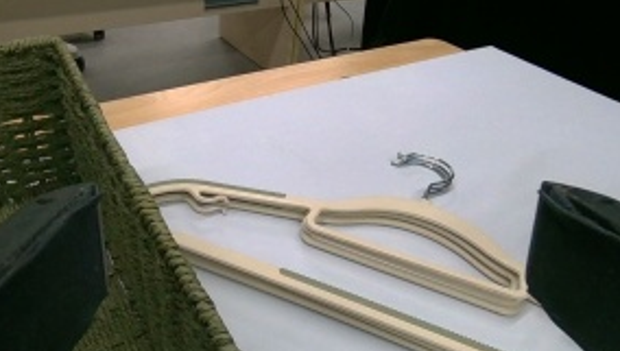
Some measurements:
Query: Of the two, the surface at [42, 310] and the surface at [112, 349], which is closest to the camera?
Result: The surface at [42, 310] is in front.
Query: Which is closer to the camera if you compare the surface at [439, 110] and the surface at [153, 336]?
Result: The surface at [153, 336] is closer to the camera.
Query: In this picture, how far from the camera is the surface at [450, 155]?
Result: Roughly 47.5 cm.
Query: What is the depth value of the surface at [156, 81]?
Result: Around 179.7 cm.
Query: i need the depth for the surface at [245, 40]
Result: Depth: 206.4 cm.
